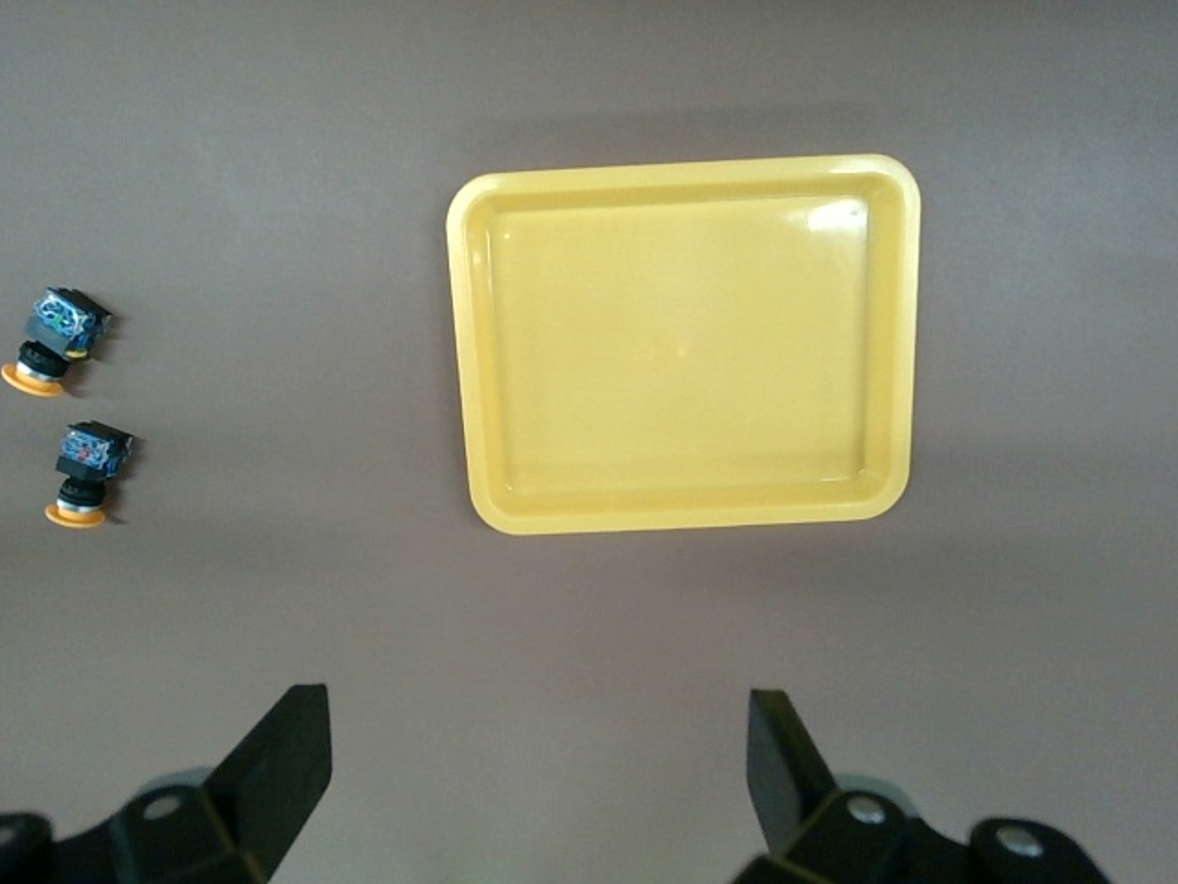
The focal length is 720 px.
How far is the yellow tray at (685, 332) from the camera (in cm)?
52.2
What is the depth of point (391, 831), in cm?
63.6
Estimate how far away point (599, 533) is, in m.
0.574
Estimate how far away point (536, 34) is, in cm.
49.8
